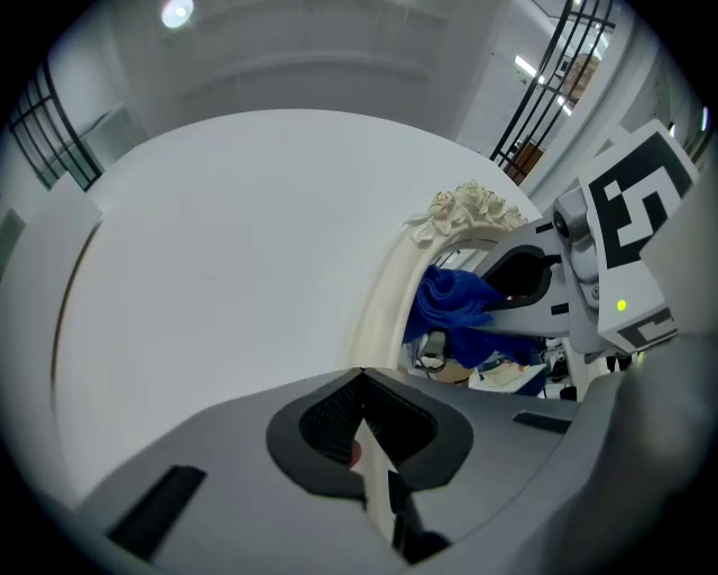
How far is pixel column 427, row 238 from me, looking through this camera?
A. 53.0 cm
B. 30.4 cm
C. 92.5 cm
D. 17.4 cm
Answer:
D
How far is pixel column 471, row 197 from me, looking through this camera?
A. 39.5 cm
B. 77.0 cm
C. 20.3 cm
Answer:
C
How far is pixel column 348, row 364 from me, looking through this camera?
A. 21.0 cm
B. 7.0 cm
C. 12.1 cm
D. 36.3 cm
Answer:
C
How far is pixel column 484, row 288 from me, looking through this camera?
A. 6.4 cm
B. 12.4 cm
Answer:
B
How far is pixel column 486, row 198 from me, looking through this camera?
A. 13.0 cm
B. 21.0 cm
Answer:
B
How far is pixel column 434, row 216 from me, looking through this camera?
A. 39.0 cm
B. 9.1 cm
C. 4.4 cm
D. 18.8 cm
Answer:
D
